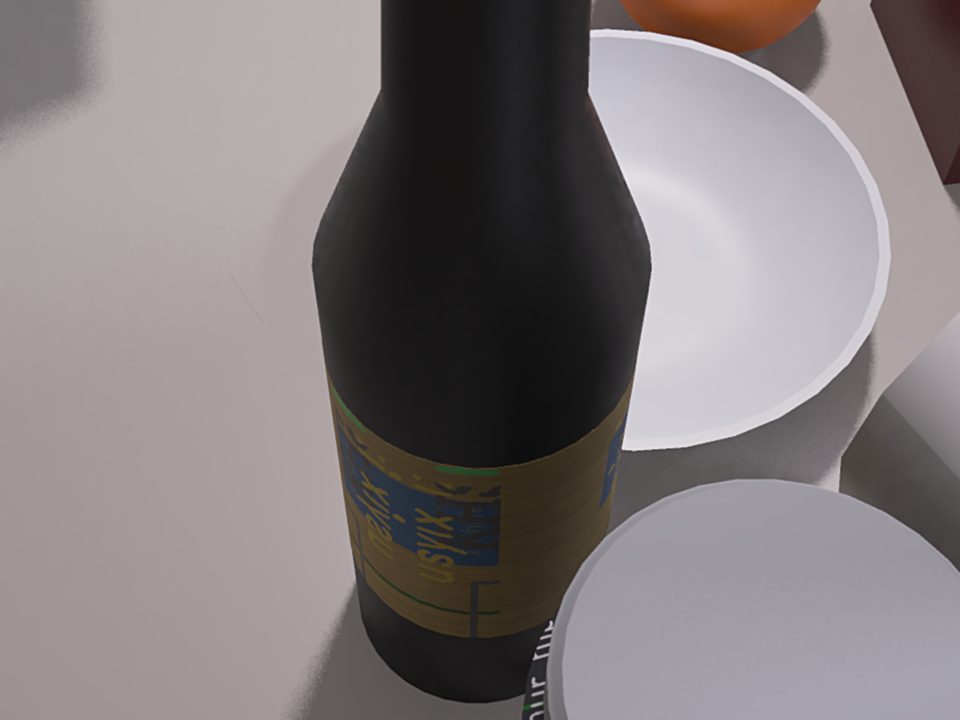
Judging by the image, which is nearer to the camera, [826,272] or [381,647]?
[381,647]

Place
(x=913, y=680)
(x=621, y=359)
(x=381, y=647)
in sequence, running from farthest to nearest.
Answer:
(x=381, y=647), (x=621, y=359), (x=913, y=680)

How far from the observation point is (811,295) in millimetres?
408

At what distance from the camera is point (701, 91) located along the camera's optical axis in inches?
17.35

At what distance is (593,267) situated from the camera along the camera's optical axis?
9.23 inches

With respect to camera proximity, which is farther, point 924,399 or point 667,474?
point 667,474

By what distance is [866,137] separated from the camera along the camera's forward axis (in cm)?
46.0

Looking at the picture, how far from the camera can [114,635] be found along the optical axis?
14.34 inches

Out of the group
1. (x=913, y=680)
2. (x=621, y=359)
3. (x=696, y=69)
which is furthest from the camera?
(x=696, y=69)

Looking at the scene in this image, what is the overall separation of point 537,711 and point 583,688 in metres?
0.019

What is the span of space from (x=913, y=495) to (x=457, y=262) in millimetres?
103

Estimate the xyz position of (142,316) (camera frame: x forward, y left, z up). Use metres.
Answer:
(0.419, 0.097, 0.012)

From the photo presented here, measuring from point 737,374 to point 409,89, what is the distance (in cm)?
21.2

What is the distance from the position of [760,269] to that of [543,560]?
0.159m

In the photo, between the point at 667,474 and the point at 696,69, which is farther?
the point at 696,69

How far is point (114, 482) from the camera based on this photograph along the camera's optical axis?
0.389 metres

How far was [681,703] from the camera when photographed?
0.197 m

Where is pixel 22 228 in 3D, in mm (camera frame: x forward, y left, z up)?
(437, 137, 39)

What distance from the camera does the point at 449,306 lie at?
230 mm

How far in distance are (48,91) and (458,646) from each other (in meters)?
0.246

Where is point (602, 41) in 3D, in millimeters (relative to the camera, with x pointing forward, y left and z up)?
(441, -37, 96)

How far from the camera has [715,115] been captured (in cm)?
44.0

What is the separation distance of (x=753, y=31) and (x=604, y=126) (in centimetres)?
5.4
